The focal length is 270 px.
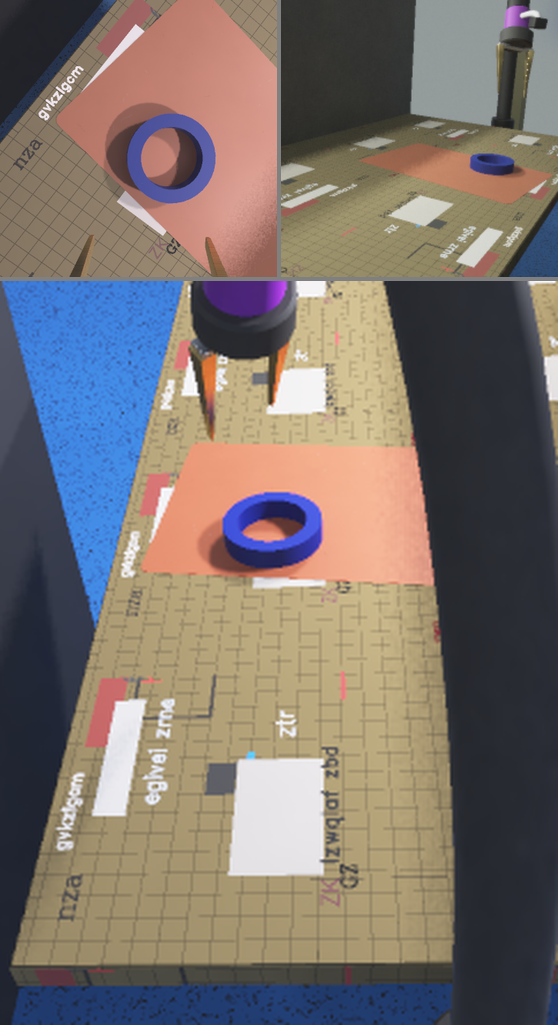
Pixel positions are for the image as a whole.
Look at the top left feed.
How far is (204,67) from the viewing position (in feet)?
1.16

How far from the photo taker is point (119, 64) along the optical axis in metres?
0.34

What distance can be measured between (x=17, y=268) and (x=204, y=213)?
0.24 metres

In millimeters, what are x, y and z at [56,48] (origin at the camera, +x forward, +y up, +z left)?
(1163, 386, 351)

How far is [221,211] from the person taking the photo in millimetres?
352

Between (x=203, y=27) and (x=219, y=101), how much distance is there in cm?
10.0

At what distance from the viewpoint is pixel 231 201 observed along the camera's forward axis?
1.158 feet

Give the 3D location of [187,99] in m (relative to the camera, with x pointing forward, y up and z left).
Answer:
(0.349, 0.051, -0.065)

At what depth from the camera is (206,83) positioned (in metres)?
0.35

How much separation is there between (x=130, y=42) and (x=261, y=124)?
0.21 m

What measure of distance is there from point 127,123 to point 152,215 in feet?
0.40

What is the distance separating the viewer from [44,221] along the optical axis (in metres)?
0.33

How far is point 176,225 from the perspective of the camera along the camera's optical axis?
346mm

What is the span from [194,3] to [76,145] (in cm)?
24.1

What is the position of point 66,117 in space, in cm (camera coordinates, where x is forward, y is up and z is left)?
(33.6, 2.6, 8.9)

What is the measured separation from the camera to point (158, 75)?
34.7 cm

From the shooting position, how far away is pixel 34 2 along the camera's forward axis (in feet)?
2.65
